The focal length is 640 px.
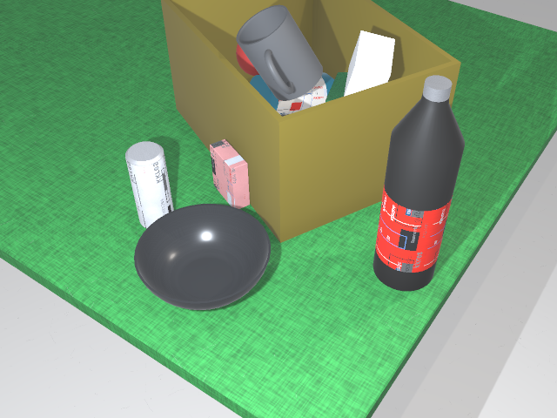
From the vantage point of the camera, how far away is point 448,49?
1.368 meters

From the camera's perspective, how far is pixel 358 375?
31.01 inches

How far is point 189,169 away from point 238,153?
0.441ft

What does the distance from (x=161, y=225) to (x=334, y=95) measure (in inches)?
13.35

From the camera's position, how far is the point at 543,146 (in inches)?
44.45

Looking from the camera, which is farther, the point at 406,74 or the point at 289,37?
the point at 406,74

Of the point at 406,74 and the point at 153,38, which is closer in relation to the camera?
the point at 406,74

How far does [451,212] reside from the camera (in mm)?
998

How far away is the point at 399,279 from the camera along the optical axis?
0.870m

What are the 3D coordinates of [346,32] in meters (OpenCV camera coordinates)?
(0.122, -0.315, 1.133)

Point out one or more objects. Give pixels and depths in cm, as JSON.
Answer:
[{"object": "bowl", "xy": [203, 256], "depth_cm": 93.0}, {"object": "can", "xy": [149, 181], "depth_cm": 90.5}, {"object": "bottle", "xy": [418, 189], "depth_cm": 75.4}, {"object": "box", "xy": [230, 174], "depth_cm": 95.9}]

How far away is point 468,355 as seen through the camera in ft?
5.228

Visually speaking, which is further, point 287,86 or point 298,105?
point 298,105

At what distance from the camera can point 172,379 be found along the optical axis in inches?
61.42

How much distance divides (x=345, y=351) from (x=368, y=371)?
40 mm

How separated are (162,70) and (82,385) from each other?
782 millimetres

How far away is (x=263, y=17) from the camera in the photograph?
0.945 metres

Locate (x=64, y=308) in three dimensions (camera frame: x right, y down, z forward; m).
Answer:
(-0.567, 0.265, 1.721)
